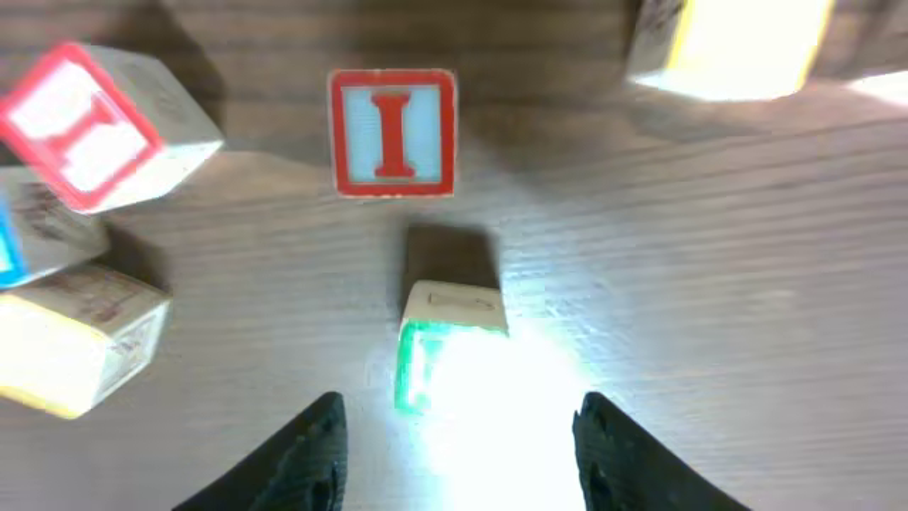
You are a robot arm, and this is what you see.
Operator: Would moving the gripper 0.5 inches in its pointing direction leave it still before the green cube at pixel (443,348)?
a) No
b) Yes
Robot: b)
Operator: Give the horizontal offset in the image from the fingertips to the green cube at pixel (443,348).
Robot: 0.1 inches to the left
